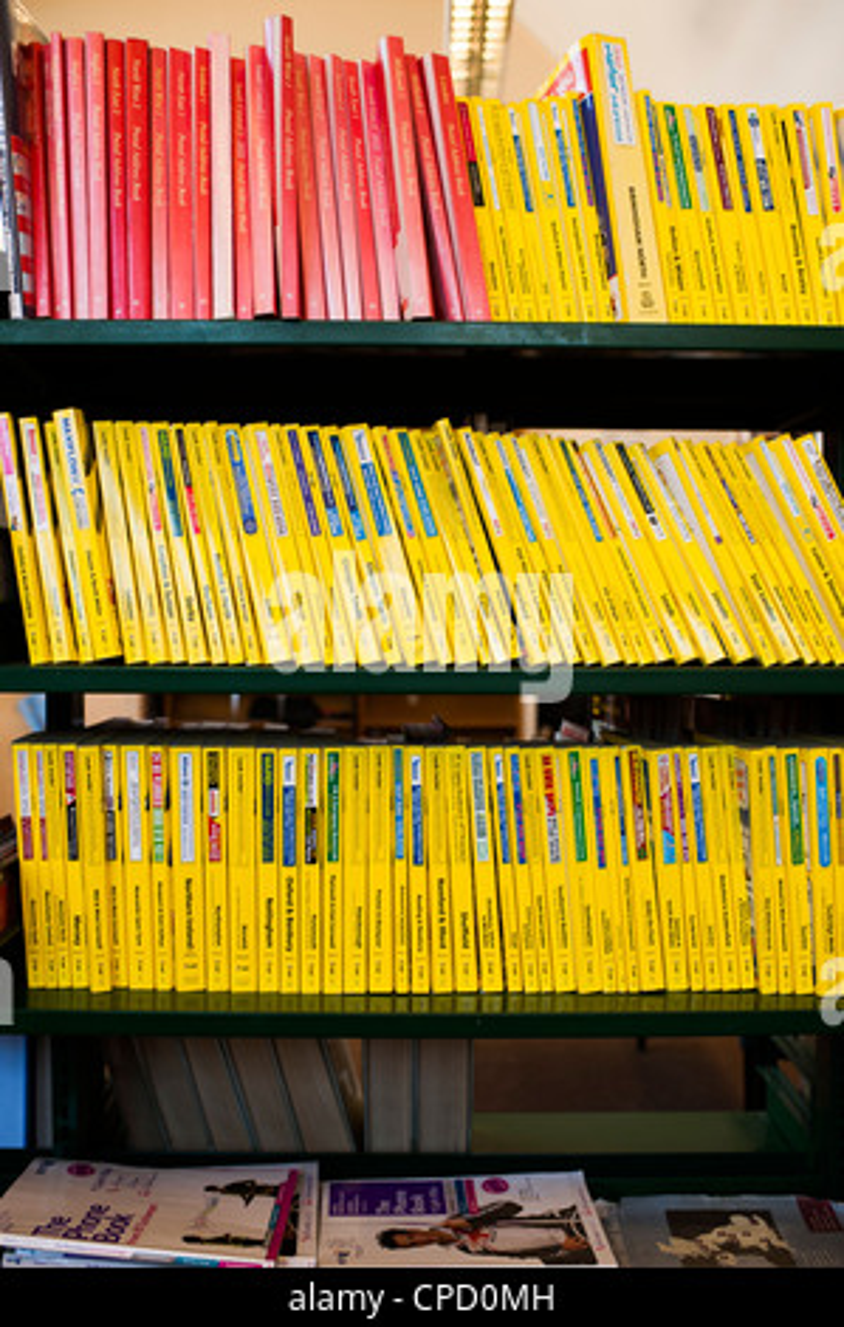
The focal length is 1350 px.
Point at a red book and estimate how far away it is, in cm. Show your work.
Pixel: (286, 162)
Opposite edges: (280, 15), (292, 317)
Size in pixels = sqrt((292 - 280)**2 + (317 - 15)**2) = 302 px
Actual size ~ 28.7 cm
Distance from the camera = focal length * actual size / size in pixels = 1350 * 28.7 / 302 = 128.3 cm
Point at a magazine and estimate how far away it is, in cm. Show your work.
Pixel: (461, 1223)
Opposite edges: (320, 1223), (599, 1223)
Size in pixels = 599 - 320 = 279 px
Actual size ~ 27.7 cm
Distance from the camera = focal length * actual size / size in pixels = 1350 * 27.7 / 279 = 134.0 cm
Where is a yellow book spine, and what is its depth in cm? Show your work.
Pixel: (187, 868)
Opposite edges: (184, 746), (190, 989)
Size in pixels = sqrt((190 - 184)**2 + (989 - 746)**2) = 243 px
Actual size ~ 24.1 cm
Distance from the camera = focal length * actual size / size in pixels = 1350 * 24.1 / 243 = 133.9 cm
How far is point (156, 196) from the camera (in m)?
1.31
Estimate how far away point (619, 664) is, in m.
1.33
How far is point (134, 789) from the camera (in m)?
1.34
